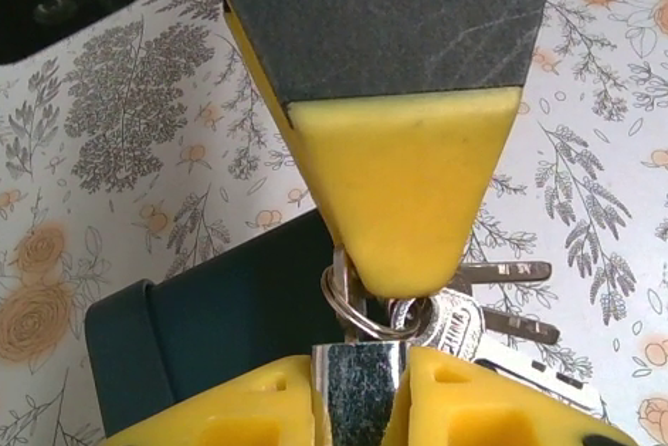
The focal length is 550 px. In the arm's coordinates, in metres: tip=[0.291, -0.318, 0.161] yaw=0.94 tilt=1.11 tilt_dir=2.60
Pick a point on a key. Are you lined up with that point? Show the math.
Key: at (455, 331)
Spot straight below the gripper: (360, 379)
Offset right in the image ≈ 0.017 m
Offset up in the image ≈ 0.012 m
Image right, in the arm's axes = (cos(yaw), sin(yaw)) = (cos(0.94), sin(0.94)) = (0.590, 0.808)
Image up, in the arm's axes = (-sin(yaw), cos(yaw)) = (-0.808, 0.590)
Move = offset right × image right + offset up × image up = 0.017 × (0.590, 0.808) + 0.012 × (-0.808, 0.590) = (0.000, 0.021) m
Goal = tip + move = (0.291, -0.318) + (0.000, 0.021) = (0.291, -0.297) m
Distance to move = √(0.000² + 0.021²) = 0.021 m
Lined up (within 0.02 m)? 0.021 ≥ 0.02, so no
